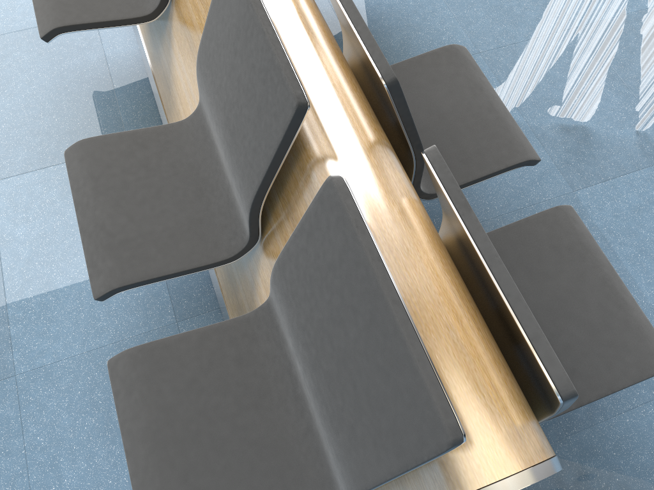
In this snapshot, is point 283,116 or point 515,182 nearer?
point 283,116

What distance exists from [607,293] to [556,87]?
46.9 inches

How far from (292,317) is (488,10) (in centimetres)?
196

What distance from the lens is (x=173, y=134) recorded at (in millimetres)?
1660

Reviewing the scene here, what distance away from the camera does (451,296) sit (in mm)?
1017

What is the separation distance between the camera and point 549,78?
2338 mm

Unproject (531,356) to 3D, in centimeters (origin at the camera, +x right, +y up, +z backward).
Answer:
(33, -18, -92)

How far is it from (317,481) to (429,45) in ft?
6.09

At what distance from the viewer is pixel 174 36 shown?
1.90m

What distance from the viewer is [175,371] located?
132 cm

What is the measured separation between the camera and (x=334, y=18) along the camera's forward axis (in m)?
2.46

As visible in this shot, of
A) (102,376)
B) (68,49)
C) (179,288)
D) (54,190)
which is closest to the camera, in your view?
(102,376)

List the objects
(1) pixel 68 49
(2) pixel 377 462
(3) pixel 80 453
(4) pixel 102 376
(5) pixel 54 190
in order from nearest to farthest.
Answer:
(2) pixel 377 462, (3) pixel 80 453, (4) pixel 102 376, (5) pixel 54 190, (1) pixel 68 49

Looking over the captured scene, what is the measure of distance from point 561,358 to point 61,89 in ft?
6.65

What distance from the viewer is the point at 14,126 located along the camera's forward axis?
2133 mm

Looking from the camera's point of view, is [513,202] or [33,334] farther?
[513,202]

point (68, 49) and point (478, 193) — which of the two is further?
point (68, 49)

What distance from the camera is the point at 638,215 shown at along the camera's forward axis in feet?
6.69

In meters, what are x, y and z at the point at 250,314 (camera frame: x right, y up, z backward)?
(-0.19, -0.17, -1.41)

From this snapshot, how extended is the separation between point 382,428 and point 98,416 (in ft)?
3.49

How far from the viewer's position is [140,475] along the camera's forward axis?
1217 mm

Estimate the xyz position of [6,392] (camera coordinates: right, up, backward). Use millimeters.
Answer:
(-949, -437, -1676)

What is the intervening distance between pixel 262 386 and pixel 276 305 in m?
0.20
